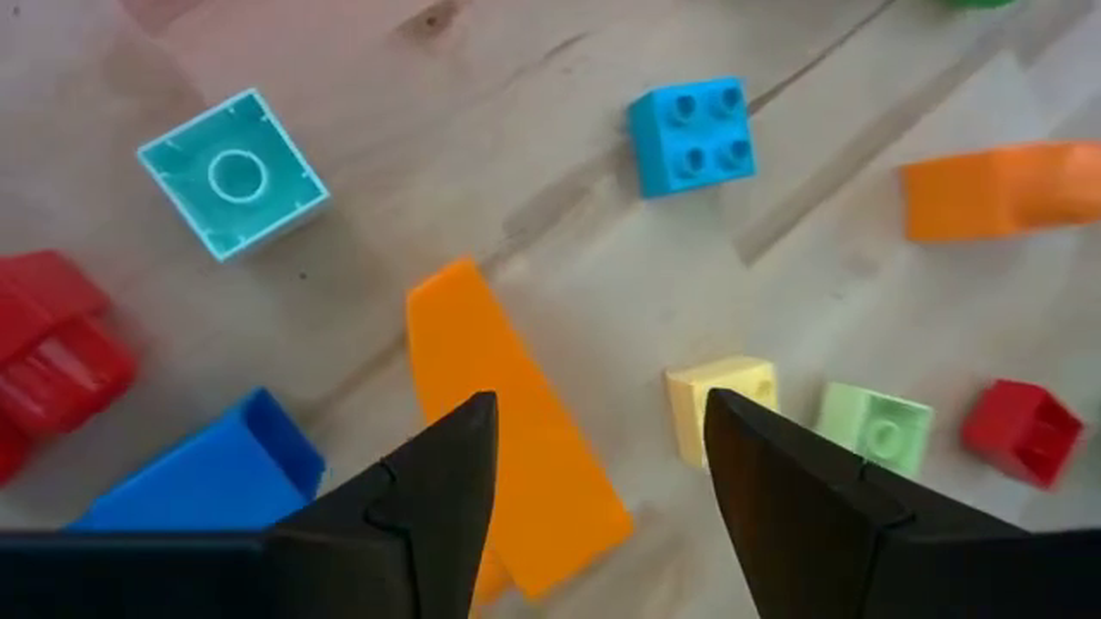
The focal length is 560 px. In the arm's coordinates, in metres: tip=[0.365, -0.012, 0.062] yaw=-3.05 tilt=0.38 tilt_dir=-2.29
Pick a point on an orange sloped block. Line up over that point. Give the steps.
Orange sloped block: pixel (513, 437)
Spot straight below the gripper: (546, 369)
Offset right in the picture ≈ -0.009 m
Offset up in the picture ≈ -0.018 m
Picture right, in the arm's axes = (cos(yaw), sin(yaw)) = (cos(-3.05), sin(-3.05)) = (-0.996, -0.091)
Picture up, in the arm's axes = (-sin(yaw), cos(yaw)) = (0.091, -0.996)
Move = offset right × picture right + offset up × picture up = -0.009 × (-0.996, -0.091) + (-0.018) × (0.091, -0.996) = (0.007, 0.019) m
New position = tip + move = (0.365, -0.012) + (0.007, 0.019) = (0.372, 0.007) m
Length of the move = √(0.007² + 0.019²) = 0.02025 m
Lined up before the move (within 0.02 m)? 0.02025 ≥ 0.02, so no
